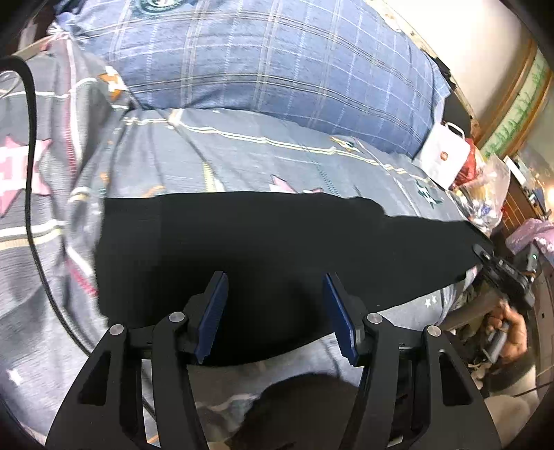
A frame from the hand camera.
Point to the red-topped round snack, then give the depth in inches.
not visible
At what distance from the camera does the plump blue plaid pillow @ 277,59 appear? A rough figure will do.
14 inches
